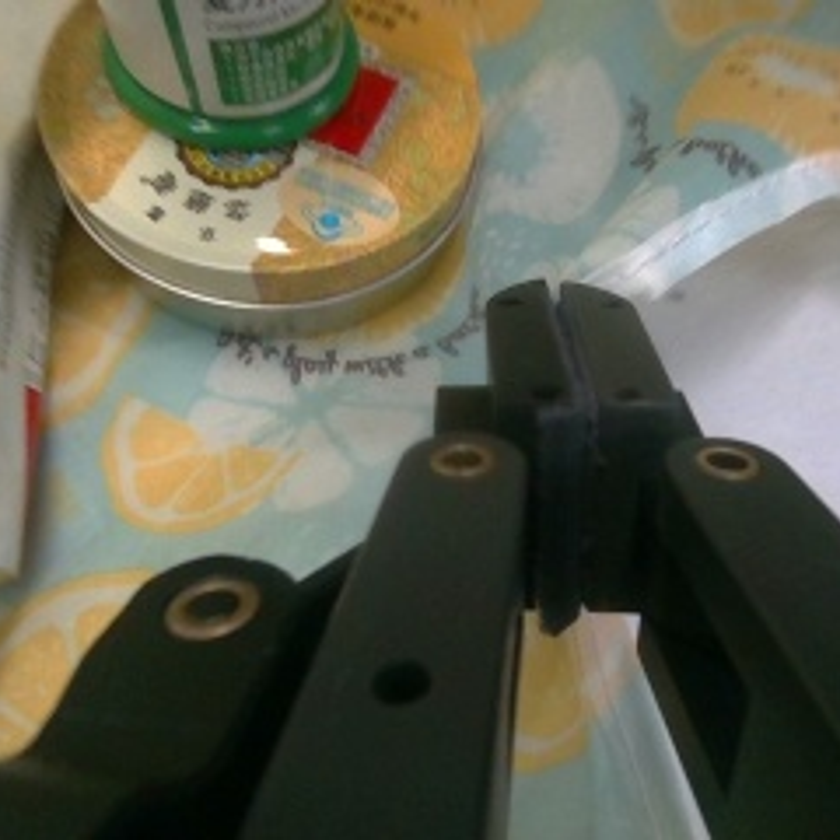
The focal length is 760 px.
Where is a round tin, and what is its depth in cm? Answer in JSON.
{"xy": [274, 236], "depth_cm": 11.6}
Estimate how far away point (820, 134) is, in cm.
16.4
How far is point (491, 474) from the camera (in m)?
0.078
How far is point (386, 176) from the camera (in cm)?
12.3
